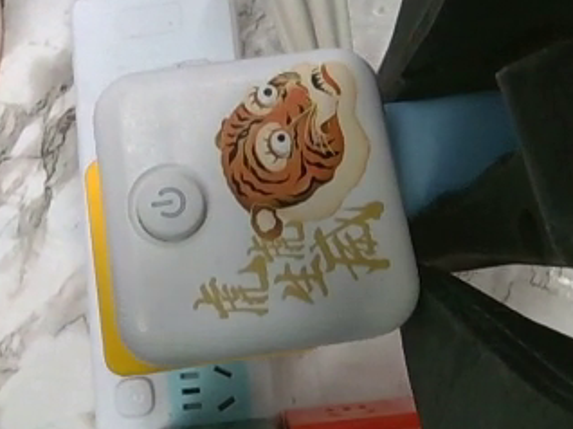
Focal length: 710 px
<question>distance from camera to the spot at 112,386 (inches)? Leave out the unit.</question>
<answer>11.5</answer>
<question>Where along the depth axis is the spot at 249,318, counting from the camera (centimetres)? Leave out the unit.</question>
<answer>12.7</answer>
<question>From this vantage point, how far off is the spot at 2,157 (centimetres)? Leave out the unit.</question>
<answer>34.9</answer>
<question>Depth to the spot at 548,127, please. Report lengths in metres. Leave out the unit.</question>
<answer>0.072</answer>
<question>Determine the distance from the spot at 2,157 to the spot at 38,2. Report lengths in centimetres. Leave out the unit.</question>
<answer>8.6</answer>
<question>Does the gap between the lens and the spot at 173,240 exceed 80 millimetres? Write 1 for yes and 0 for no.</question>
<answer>1</answer>
